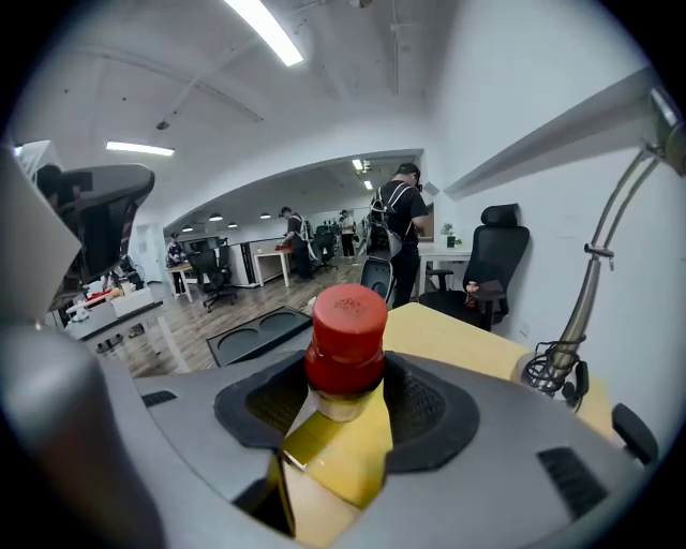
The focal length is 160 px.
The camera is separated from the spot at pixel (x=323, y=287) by 3.02 meters.
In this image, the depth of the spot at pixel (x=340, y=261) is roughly 5.38 meters.
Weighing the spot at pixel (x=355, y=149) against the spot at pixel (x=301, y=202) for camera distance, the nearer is the spot at pixel (x=355, y=149).
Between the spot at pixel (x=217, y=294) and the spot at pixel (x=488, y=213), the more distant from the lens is the spot at pixel (x=217, y=294).
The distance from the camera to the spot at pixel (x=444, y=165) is 1.61 meters.
